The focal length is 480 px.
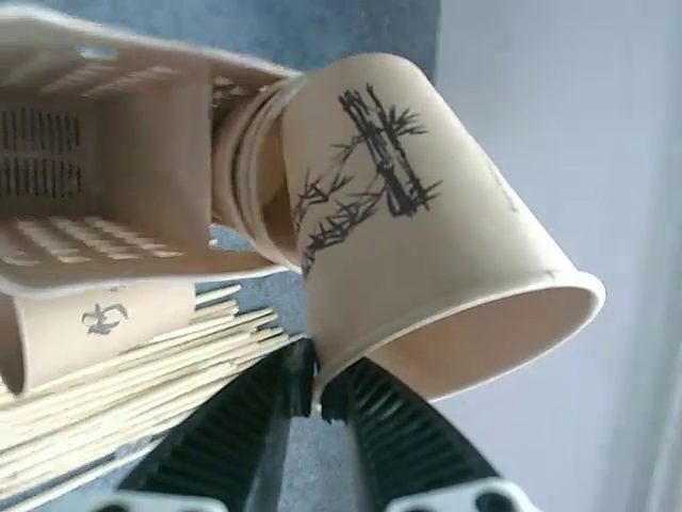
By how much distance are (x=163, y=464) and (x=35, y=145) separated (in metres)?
0.254

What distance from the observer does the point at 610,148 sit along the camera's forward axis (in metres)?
0.398

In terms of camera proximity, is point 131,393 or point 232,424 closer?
point 232,424

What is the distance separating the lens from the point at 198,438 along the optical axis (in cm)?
9.0

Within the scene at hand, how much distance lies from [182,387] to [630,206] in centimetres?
38.3

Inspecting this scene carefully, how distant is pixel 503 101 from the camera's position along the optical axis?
45.4cm

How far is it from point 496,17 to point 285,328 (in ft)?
1.127

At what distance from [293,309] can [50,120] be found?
0.239 m

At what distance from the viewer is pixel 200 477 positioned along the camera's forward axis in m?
0.083

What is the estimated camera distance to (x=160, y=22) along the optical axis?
1.023ft

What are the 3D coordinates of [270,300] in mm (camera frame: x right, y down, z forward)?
(-69, 38, 414)

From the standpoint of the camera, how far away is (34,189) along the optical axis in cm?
27.3

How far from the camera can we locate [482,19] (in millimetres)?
454

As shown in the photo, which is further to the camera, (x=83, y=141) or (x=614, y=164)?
(x=614, y=164)

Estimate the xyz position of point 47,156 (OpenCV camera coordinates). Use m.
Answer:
(-0.172, -0.057, 0.274)

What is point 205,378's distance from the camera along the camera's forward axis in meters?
0.375

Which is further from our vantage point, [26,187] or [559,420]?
[559,420]
